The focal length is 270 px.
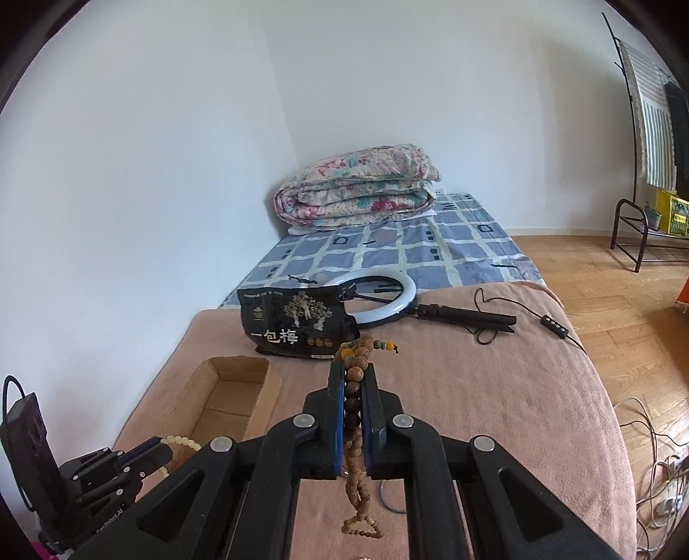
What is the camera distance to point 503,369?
38.8 centimetres

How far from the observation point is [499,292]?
546 mm

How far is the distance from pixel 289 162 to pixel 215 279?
93.8cm

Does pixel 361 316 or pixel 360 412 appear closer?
pixel 360 412

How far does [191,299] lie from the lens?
725mm

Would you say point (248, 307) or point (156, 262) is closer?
point (248, 307)

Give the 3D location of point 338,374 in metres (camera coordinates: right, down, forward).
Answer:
(-0.003, 0.032, 0.109)

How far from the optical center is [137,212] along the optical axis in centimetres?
51.3

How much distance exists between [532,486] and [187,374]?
67.4cm

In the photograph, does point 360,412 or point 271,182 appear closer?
point 360,412

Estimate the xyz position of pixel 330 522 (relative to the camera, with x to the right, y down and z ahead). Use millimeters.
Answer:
(-20, 285, 249)

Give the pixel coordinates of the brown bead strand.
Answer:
(355, 470)

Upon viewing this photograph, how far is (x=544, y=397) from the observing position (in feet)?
1.028

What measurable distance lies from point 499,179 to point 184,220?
165.4 centimetres

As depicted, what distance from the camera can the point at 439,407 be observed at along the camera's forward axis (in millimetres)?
366

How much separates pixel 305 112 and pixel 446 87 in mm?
858

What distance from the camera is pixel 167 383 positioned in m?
0.522

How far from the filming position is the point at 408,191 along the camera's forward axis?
1064mm
